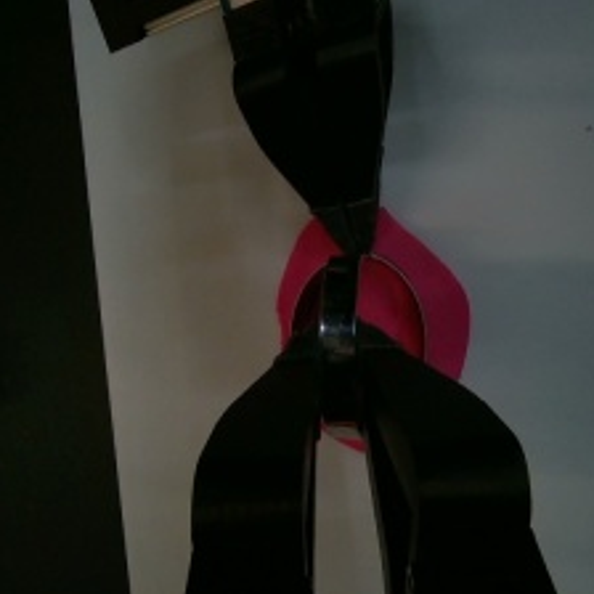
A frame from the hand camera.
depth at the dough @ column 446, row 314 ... 17 cm
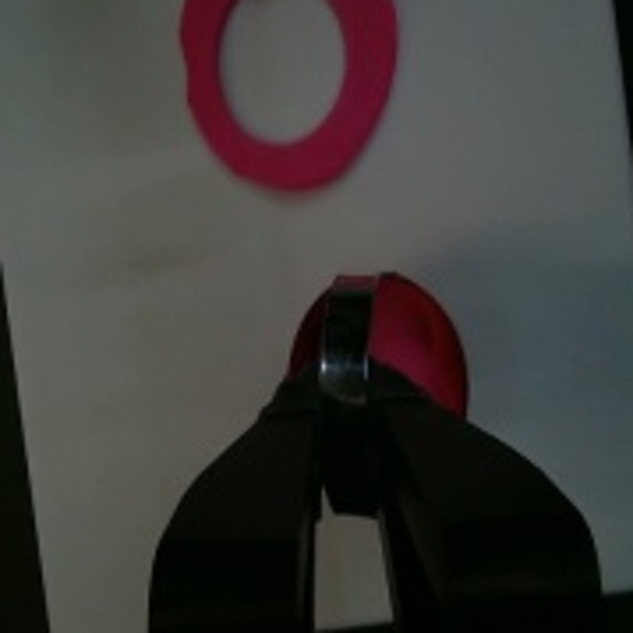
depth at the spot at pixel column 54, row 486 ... 23 cm
